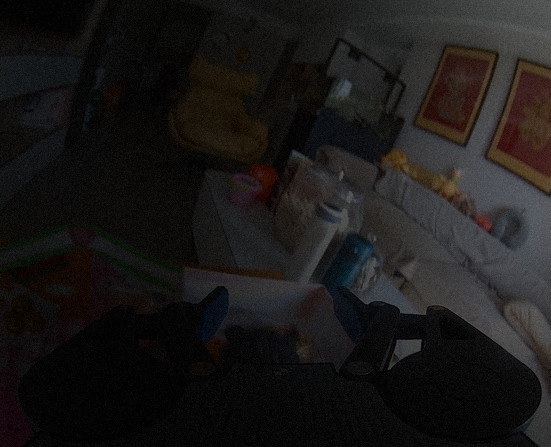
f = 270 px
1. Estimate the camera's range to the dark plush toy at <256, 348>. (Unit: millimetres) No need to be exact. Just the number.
188
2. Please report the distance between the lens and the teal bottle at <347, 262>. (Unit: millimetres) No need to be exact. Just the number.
512
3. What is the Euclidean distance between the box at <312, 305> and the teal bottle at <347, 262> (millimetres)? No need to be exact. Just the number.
175
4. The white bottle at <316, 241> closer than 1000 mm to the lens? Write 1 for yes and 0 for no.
1
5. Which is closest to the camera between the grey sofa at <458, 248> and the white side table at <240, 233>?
white side table
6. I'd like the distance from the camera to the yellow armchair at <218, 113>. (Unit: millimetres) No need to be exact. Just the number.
2110
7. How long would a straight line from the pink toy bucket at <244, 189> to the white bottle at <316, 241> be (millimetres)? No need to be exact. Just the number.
419
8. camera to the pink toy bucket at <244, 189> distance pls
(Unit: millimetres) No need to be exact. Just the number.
938
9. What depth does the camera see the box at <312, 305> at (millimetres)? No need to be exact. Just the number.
369
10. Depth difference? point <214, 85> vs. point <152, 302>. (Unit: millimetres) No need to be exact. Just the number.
1811
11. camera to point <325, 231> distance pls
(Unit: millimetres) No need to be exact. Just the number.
597
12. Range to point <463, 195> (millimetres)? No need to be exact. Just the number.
1762
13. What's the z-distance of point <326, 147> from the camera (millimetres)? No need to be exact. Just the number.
2166
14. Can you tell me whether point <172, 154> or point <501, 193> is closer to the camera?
point <501, 193>
